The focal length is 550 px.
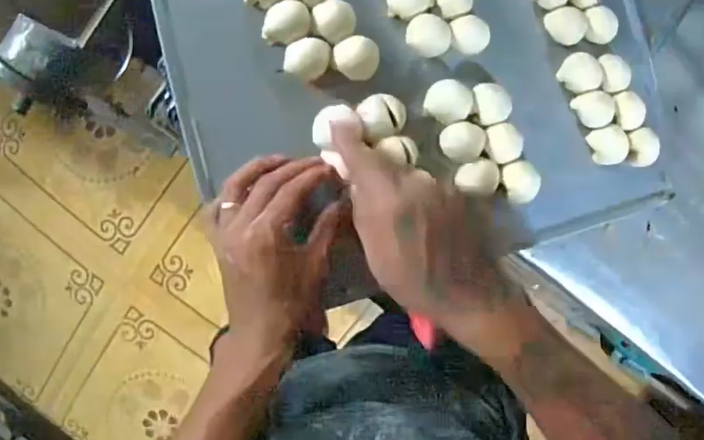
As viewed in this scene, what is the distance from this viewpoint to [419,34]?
1.455 feet

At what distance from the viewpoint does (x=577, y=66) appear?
1.511ft

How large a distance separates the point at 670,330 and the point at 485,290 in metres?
0.426

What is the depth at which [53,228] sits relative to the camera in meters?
1.254

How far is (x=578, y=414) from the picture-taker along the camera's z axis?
34.7 centimetres

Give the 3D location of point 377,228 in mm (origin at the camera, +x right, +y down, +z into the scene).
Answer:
(18, 6, 386)

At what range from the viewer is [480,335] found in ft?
1.221

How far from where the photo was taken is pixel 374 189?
388 mm

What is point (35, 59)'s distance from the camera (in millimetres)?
586

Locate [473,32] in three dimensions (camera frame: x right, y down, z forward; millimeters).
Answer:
(102, -163, 448)

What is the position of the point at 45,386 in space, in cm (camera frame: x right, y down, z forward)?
(-84.8, 43.4, 128.4)

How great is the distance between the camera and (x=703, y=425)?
1291 millimetres

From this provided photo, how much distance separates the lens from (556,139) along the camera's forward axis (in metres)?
0.483
